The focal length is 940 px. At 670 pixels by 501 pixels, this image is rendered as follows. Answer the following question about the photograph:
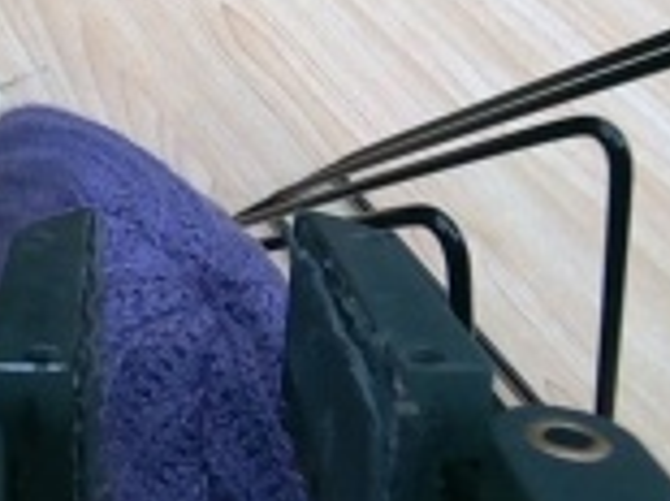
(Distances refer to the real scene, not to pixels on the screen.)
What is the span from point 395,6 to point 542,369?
0.538ft

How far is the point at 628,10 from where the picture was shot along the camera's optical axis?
0.425m

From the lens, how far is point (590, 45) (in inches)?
16.17

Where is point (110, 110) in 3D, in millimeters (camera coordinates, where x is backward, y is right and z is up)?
(-356, -87, 55)

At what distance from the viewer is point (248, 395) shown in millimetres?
114

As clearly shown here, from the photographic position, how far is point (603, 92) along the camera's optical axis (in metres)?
0.398

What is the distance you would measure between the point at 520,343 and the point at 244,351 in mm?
229

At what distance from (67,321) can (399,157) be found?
29.3cm

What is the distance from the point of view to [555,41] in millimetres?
410

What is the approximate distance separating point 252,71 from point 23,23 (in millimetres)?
97

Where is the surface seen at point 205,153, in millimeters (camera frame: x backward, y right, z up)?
(-353, -49, 37)

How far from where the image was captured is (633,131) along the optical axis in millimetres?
392

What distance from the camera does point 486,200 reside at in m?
0.364

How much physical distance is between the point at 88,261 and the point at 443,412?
3.8 cm

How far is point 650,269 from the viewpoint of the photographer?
1.185ft

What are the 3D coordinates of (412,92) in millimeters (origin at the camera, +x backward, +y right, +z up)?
(-384, 28, 62)

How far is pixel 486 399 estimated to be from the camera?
0.079 metres

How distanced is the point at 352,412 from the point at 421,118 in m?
0.302
